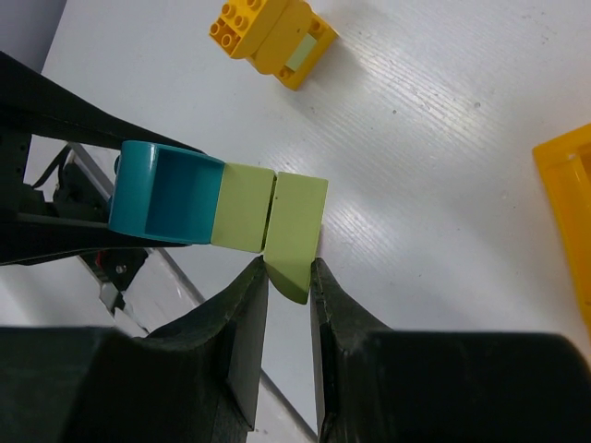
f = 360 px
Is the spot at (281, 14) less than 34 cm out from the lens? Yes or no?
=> Yes
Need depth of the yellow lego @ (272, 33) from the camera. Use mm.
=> Somewhere near 271 mm.
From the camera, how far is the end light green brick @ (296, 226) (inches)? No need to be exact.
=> Roughly 5 in from the viewpoint.
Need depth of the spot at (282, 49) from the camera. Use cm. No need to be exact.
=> About 29 cm from the camera.
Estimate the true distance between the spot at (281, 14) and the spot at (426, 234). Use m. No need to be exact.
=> I get 0.20 m.
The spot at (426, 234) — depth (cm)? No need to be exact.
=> It's 29 cm away.
